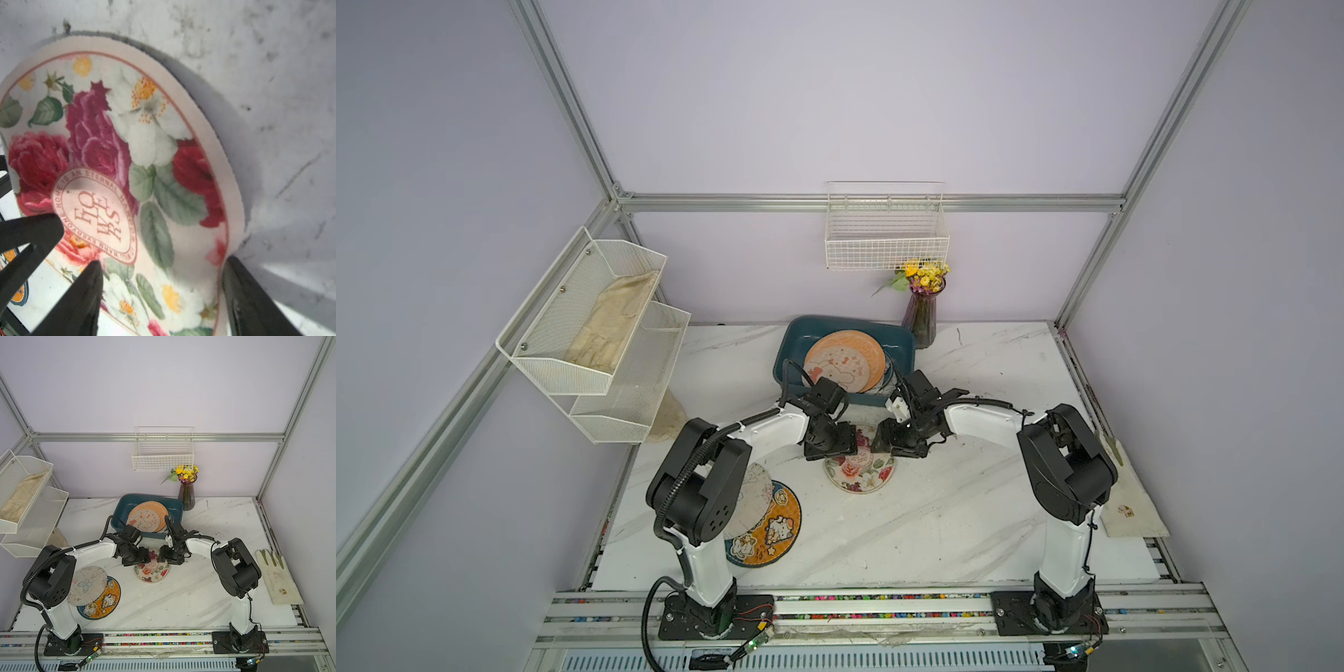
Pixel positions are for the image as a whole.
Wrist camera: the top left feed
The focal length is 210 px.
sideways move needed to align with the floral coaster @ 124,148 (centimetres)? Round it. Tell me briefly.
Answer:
From here, 2 centimetres left.
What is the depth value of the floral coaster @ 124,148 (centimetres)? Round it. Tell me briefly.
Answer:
About 10 centimetres.
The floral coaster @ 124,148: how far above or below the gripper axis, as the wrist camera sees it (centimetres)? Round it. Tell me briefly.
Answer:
5 centimetres up relative to the gripper axis.
